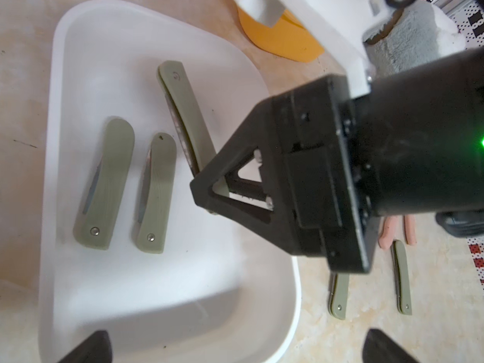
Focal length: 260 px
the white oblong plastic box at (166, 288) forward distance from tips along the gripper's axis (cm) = 10
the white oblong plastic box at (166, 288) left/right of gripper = left
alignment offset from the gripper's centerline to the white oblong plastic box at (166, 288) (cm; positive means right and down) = -6, 7
